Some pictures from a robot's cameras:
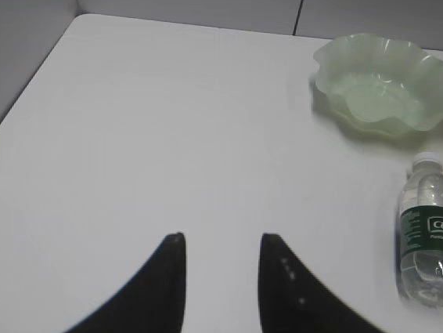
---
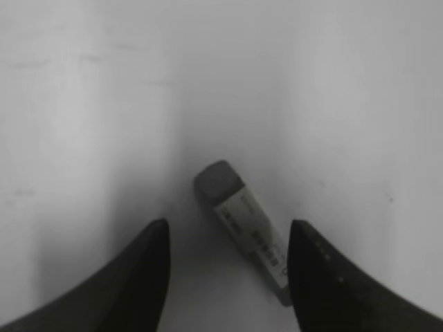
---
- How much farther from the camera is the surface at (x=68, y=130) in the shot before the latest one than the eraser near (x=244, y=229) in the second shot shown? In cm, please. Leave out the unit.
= 36
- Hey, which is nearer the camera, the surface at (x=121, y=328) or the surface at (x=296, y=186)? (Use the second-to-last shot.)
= surface at (x=121, y=328)
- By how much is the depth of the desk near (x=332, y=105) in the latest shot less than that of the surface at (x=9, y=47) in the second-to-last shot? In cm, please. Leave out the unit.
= 34
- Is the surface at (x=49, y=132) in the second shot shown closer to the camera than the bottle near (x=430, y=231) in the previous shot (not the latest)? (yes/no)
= Yes.
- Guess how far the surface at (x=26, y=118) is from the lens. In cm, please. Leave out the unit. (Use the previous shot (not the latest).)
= 50
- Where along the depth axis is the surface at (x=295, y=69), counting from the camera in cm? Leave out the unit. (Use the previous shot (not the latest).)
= 63
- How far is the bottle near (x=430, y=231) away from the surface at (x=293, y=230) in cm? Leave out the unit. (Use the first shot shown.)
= 13
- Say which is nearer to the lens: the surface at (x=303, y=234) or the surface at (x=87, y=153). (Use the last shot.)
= surface at (x=303, y=234)
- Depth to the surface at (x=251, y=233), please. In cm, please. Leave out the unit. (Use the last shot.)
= 13
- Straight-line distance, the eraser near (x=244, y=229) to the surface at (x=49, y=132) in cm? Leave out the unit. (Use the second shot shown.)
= 8
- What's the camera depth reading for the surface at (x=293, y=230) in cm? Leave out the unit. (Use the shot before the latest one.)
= 42
